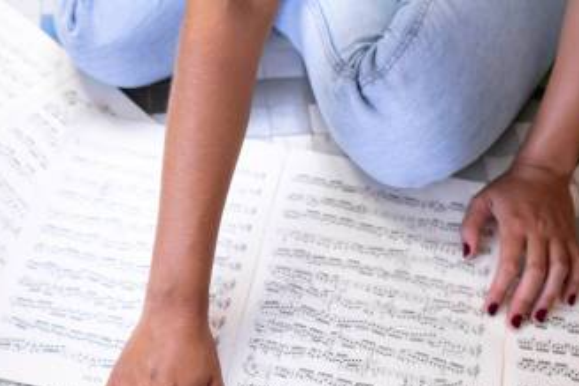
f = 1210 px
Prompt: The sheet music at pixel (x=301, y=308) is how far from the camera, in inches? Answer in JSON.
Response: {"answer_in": 38.7}

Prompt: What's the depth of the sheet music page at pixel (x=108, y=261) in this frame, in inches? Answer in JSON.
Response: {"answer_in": 39.7}

